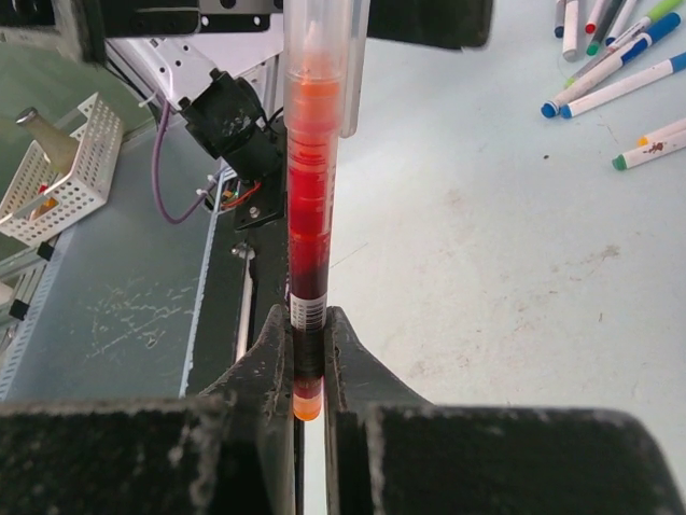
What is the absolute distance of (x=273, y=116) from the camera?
2.146 feet

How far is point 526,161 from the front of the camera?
0.448 metres

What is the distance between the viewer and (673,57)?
1.437ft

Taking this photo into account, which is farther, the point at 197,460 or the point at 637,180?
the point at 637,180

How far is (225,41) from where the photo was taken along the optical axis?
31.86 inches

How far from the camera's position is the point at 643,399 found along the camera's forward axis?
302 mm

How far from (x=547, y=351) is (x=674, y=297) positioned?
8.9cm

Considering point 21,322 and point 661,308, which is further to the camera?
point 21,322

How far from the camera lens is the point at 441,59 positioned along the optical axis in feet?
1.964

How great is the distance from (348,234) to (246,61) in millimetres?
514

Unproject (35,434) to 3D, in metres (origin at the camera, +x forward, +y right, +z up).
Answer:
(0.032, -0.022, -0.013)

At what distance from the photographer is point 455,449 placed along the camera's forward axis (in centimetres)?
3.3

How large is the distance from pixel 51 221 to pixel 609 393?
0.873 meters

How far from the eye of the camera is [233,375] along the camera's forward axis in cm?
9.0

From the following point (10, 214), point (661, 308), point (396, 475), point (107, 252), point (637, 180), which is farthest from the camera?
point (10, 214)

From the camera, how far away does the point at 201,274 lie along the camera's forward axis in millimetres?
569

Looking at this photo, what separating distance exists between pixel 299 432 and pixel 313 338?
304 millimetres

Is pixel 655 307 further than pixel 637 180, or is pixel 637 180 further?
pixel 637 180

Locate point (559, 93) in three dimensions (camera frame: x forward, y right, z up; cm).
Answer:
(47.7, 21.6, 16.5)

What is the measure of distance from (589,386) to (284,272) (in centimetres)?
30.5

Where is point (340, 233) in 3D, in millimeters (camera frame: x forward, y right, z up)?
(507, -4, 26)

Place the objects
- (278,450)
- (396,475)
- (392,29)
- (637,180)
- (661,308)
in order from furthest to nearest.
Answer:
(637,180)
(661,308)
(392,29)
(278,450)
(396,475)

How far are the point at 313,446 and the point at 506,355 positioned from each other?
0.562ft
